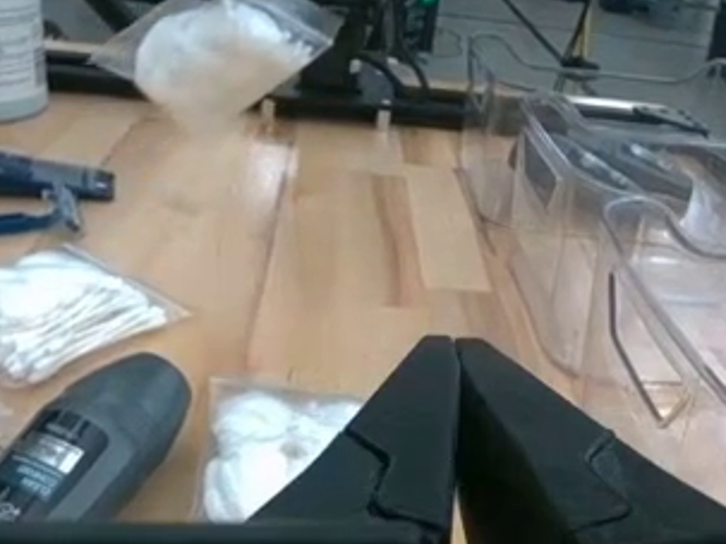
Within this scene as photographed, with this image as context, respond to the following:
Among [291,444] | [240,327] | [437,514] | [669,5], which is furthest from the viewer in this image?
[669,5]

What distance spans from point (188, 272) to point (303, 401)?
5.85 inches

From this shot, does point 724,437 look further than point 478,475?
Yes

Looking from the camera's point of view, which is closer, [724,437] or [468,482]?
[468,482]

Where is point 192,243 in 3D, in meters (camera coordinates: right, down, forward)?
(-0.104, -0.018, 0.484)

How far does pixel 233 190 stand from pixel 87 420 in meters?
0.308

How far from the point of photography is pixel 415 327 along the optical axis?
0.427m

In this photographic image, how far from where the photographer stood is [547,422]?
77 millimetres

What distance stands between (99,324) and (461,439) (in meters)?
0.320

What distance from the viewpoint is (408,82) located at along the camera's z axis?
0.775 meters

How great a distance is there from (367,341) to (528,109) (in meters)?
0.164

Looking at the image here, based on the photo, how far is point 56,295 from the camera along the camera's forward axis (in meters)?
0.382

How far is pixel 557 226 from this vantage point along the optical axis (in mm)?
407

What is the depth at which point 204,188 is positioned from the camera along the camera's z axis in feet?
1.838

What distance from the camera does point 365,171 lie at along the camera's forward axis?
0.622m

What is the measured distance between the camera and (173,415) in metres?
0.300

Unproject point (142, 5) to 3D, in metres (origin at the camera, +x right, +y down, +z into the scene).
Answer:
(-0.308, -0.374, 1.081)

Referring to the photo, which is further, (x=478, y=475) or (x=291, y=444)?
(x=291, y=444)

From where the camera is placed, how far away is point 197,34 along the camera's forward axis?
0.366m

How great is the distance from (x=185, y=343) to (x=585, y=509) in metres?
0.343

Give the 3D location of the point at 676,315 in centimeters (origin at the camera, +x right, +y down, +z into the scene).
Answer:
(19.1, 2.6, 46.6)

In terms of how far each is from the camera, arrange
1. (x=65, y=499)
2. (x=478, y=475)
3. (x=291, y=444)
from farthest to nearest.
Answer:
(x=291, y=444) > (x=65, y=499) > (x=478, y=475)

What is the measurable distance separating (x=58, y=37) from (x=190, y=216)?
15.00 inches
